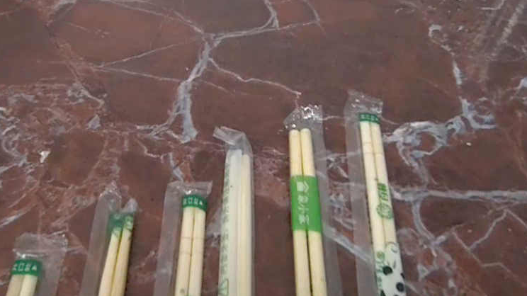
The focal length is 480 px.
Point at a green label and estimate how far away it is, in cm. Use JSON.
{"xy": [304, 194], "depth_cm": 21.9}
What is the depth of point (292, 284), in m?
0.197
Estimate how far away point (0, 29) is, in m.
0.296
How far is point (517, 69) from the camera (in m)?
0.303
